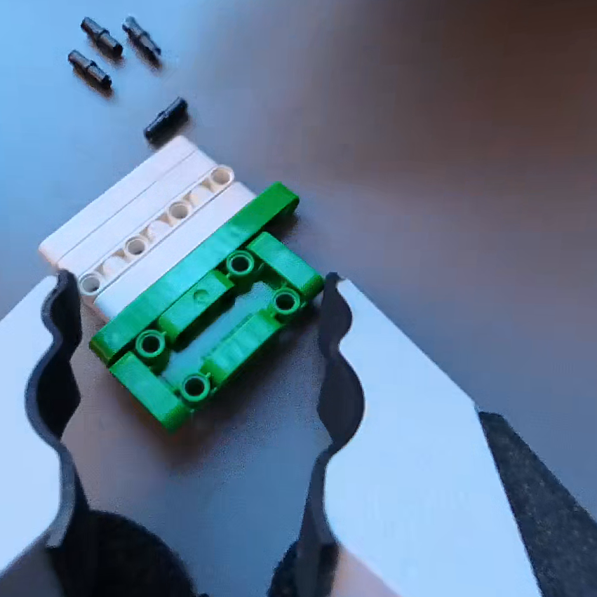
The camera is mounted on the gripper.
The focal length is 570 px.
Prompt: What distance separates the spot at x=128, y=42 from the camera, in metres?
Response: 0.186 metres

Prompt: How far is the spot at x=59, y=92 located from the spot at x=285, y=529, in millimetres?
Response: 150 millimetres

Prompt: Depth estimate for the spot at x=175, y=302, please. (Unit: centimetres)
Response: 14.5 centimetres

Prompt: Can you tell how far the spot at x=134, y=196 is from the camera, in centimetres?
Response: 16.1 centimetres

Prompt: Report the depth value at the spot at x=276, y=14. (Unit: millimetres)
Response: 195 millimetres

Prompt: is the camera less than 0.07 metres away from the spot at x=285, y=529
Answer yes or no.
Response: no

